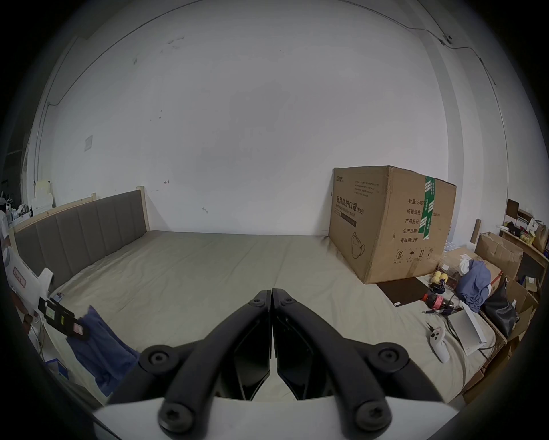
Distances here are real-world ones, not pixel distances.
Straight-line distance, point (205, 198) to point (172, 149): 483 mm.
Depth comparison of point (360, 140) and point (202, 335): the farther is point (360, 140).
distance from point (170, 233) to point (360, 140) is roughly 1623 mm
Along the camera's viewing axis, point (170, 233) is 1115 mm out.
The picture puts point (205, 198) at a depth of 1126 mm.
